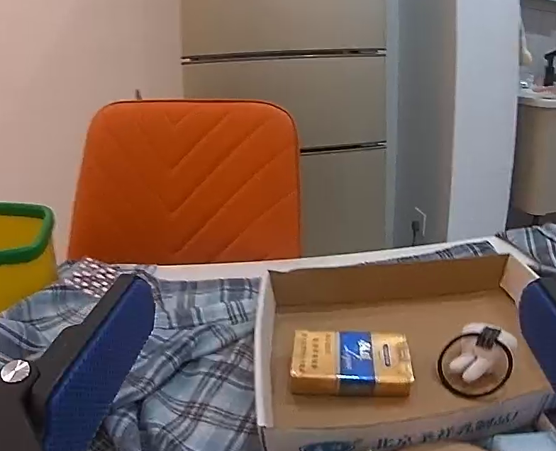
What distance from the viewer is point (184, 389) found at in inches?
12.39

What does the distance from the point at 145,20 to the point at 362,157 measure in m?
0.923

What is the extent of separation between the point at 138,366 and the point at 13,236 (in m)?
0.214

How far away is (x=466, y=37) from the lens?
1.106 metres

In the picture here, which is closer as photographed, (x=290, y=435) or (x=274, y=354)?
(x=290, y=435)

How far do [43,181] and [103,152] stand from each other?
117.2cm

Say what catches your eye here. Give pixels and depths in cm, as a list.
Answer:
- box (393, 297): 40.1 cm

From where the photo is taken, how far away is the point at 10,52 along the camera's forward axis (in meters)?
1.352

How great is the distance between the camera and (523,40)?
3.953 ft

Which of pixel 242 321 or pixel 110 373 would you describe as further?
pixel 242 321

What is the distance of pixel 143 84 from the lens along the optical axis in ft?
4.804

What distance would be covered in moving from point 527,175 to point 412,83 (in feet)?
1.782

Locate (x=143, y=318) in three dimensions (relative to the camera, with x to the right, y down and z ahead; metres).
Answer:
(-0.036, 0.025, 0.111)

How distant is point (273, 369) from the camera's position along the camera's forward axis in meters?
0.329

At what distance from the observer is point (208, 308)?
41.1 centimetres

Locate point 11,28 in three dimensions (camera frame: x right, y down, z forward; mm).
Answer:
(-1054, -688, 1319)

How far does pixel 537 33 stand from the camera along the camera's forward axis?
5.018ft
